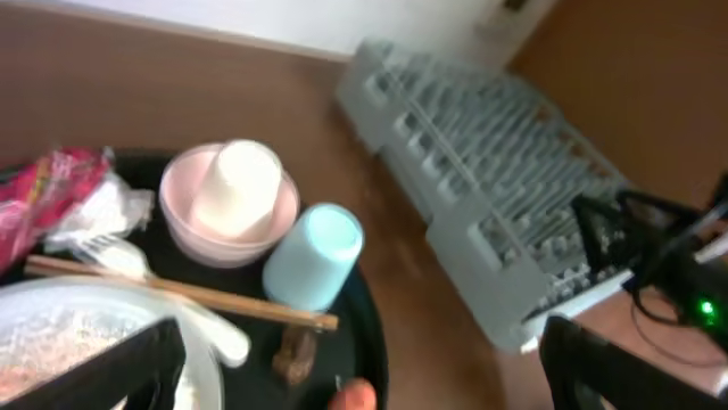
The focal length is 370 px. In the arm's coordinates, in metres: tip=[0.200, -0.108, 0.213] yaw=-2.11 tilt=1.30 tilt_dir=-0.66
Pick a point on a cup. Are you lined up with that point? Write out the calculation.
Cup: pixel (312, 261)
Where the gripper would land if lowered vertically: below the picture
Gap right in the picture ≈ 0.024 m
Gap up in the picture ≈ 0.141 m
Picture right, in the arm's axes = (cos(yaw), sin(yaw)) = (cos(-2.11), sin(-2.11)) = (-0.513, -0.858)
Picture up, in the arm's axes = (-sin(yaw), cos(yaw)) = (0.858, -0.513)
Move = gap right * picture right + gap up * picture up = 0.024 * (-0.513, -0.858) + 0.141 * (0.858, -0.513) = (0.109, -0.093) m
Target = tip + move = (0.200, -0.108) + (0.109, -0.093) = (0.309, -0.201) m
Length of the move = sqrt(0.109^2 + (-0.093)^2) = 0.143 m
Lined up (within 0.02 m)? 0.143 >= 0.02, so no
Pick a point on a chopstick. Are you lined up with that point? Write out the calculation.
Chopstick: pixel (47, 267)
Where the gripper would land if lowered vertically: below the picture
Gap right in the picture ≈ -0.157 m
Gap up in the picture ≈ 0.116 m
Picture right, in the arm's axes = (cos(yaw), sin(yaw)) = (cos(-2.11), sin(-2.11)) = (-0.513, -0.858)
Picture up, in the arm's axes = (-sin(yaw), cos(yaw)) = (0.858, -0.513)
Move = gap right * picture right + gap up * picture up = -0.157 * (-0.513, -0.858) + 0.116 * (0.858, -0.513) = (0.180, 0.075) m
Target = tip + move = (0.200, -0.108) + (0.180, 0.075) = (0.380, -0.033) m
Length of the move = sqrt(0.180^2 + 0.075^2) = 0.195 m
Lined up (within 0.02 m)? 0.195 >= 0.02, so no
